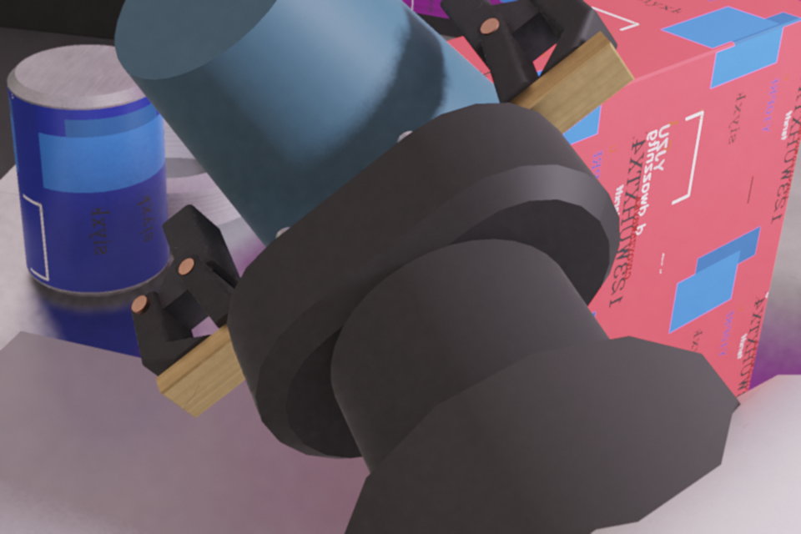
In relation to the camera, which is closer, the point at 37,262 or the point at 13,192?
the point at 37,262

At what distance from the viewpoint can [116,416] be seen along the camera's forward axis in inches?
24.38

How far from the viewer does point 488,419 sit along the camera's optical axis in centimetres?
22.3

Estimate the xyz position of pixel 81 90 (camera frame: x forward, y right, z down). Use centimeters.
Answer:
(65.8, -15.1, -8.3)

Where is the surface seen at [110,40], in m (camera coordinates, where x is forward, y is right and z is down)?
(3.440, -0.717, -0.560)

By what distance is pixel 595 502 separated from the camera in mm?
207

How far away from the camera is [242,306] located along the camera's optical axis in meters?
0.30

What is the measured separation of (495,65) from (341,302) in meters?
0.07

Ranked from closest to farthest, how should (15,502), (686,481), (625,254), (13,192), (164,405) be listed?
1. (686,481)
2. (625,254)
3. (15,502)
4. (164,405)
5. (13,192)

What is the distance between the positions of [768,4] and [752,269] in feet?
0.34

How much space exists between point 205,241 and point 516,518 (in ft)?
0.51

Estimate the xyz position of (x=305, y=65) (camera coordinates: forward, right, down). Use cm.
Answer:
(31.7, -2.2, -4.6)

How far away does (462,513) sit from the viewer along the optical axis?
0.708 feet

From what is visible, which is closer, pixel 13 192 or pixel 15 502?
pixel 15 502

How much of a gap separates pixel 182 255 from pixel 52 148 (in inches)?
13.49

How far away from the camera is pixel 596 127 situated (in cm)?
42.2

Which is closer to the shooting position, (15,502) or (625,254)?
(625,254)

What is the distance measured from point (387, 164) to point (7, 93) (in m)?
3.00

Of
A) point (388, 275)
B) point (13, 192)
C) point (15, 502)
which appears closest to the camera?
point (388, 275)

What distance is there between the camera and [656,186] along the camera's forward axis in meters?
0.46

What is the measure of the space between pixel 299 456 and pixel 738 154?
23.1cm

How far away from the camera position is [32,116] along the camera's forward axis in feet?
2.16

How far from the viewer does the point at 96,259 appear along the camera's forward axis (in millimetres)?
692
